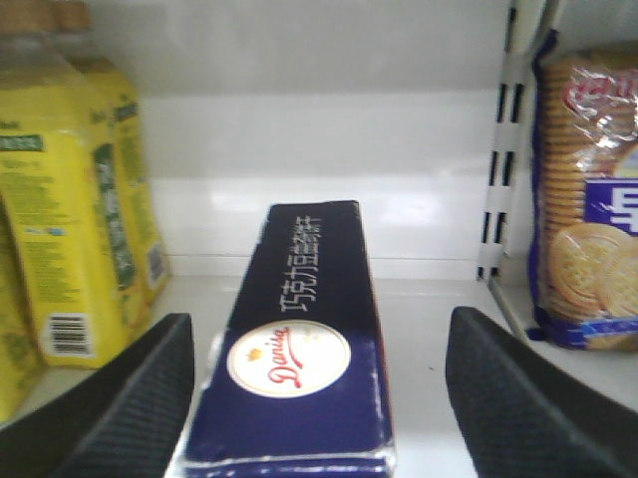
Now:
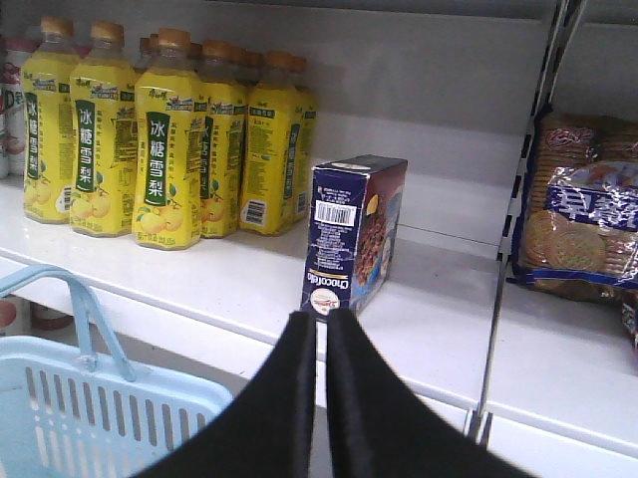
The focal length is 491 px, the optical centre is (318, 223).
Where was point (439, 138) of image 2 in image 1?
[363, 114]
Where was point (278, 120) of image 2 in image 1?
[58, 153]
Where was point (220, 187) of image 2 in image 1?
out of view
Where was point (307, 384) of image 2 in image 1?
on the gripper
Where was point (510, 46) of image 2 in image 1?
out of view
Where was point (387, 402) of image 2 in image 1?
on the gripper
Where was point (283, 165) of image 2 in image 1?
[100, 234]
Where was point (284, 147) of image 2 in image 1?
[90, 201]
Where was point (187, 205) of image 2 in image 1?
out of view
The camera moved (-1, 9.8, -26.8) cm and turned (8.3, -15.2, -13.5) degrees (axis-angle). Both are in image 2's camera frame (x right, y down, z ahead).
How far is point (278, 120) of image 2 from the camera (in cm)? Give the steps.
In image 1: (58, 153)
Lens distortion: small
With the camera's turn undone = (58, 153) rotated by (-8.3, 15.2, 13.5) degrees = (222, 189)
Shift in y = 189 − 120 = 69 px
Pixels from centre = 189 − 223 = -34 px
Depth = (focal length × move down − pixels from centre × move ahead) / shift = (491 × 9.8 − (-34) × (-26.8)) / 69 = (4811.8 − 911.2) / 69 = 3900.6 / 69 = 56.5 cm
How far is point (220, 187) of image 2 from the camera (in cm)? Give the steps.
In image 1: out of view, so can't triangulate
Estimated depth ≈ 54.6 cm
